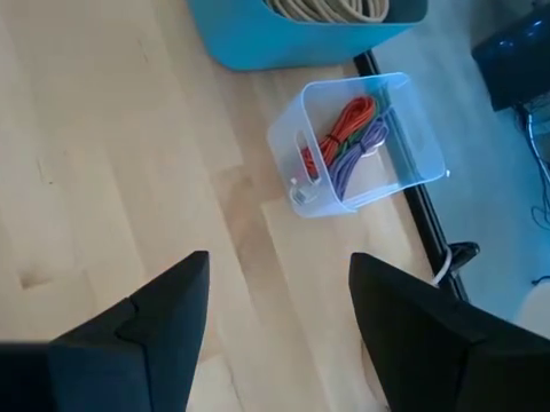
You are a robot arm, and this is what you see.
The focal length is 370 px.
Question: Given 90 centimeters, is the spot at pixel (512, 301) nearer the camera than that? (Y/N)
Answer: N

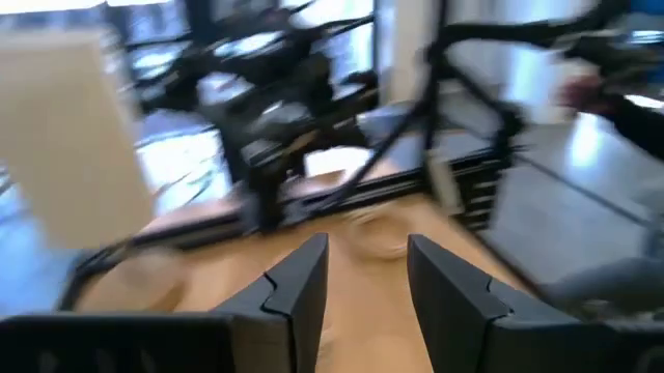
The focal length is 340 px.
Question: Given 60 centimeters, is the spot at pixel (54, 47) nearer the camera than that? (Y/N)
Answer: Y

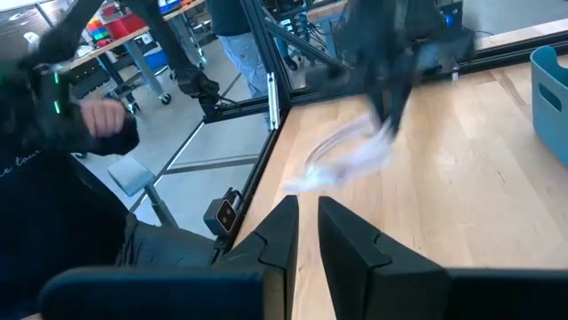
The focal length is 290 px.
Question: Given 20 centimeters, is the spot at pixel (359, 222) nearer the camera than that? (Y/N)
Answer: Y

